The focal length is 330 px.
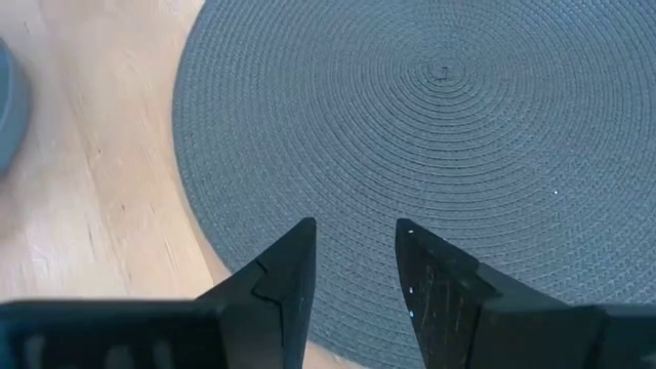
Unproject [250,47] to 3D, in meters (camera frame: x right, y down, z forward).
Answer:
(-0.058, -0.101, 0.242)

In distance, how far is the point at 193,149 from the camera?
217 mm

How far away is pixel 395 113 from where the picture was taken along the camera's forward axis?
21.6cm

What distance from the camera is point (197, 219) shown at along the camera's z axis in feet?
0.659

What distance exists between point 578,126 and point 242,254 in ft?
0.718

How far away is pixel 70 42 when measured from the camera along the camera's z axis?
258 mm

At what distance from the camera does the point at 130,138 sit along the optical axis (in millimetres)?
224

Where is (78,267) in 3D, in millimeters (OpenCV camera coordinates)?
(-150, 49, 196)

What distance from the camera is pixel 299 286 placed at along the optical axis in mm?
72

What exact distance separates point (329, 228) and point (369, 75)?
0.110 metres

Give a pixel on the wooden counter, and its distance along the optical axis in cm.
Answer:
[92,205], 21.0 cm

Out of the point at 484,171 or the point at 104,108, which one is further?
the point at 104,108

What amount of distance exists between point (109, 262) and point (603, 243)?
28.1cm

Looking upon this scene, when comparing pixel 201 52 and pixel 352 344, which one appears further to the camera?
pixel 201 52

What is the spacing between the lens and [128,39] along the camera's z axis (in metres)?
0.255

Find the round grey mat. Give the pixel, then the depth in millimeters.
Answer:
(450, 122), 211 millimeters

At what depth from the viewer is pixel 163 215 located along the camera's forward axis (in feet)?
0.668

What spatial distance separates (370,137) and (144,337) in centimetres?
18.9
